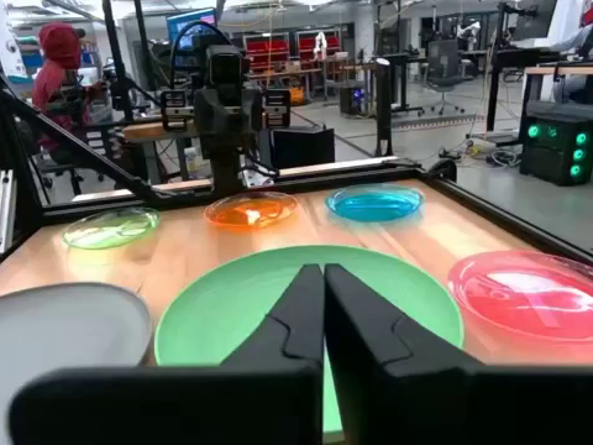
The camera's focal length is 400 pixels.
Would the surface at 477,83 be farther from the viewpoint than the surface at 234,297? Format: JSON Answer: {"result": true}
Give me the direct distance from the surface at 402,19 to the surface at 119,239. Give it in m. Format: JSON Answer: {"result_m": 5.42}
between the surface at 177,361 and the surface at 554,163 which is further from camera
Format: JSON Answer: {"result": "surface at 554,163"}
